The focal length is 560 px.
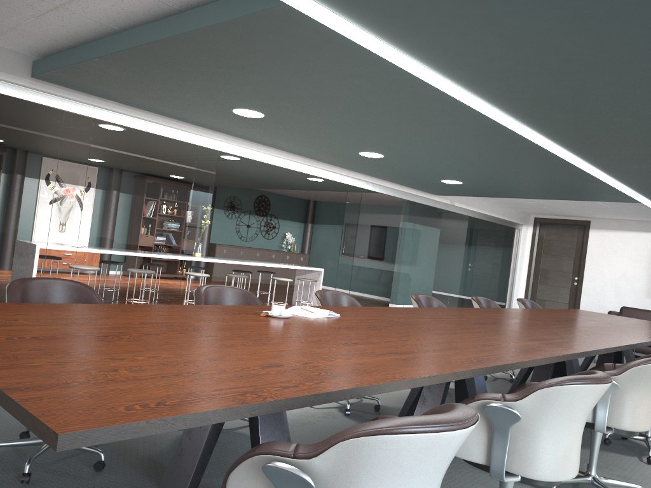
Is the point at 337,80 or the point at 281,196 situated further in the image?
the point at 281,196

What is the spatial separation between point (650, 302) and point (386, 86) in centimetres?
826

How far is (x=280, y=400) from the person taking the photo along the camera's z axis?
130 cm

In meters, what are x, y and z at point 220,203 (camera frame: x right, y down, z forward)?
(-2.39, -0.92, 12.81)

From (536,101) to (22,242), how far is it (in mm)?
3784

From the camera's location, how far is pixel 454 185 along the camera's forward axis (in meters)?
7.09

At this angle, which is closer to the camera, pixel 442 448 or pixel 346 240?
pixel 442 448

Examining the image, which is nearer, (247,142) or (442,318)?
(442,318)

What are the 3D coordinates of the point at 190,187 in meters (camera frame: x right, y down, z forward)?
(-1.29, -0.54, 5.38)

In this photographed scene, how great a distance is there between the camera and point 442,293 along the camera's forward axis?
29.5 feet

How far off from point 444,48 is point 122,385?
80.2 inches

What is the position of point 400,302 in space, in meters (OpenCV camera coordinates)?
(1.08, 0.85, 8.14)

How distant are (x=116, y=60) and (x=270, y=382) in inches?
107

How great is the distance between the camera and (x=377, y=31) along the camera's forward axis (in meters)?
2.47

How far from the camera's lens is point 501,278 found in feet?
34.4

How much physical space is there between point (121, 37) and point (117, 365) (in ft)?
8.06

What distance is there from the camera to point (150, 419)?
1.06 m

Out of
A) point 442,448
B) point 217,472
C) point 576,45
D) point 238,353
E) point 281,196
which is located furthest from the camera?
point 281,196

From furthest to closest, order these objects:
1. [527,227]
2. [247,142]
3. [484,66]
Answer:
[527,227]
[247,142]
[484,66]

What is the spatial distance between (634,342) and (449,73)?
2167 mm

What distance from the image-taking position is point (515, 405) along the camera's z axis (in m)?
1.84

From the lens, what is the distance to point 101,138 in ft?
15.5

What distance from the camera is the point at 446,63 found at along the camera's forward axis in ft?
9.02
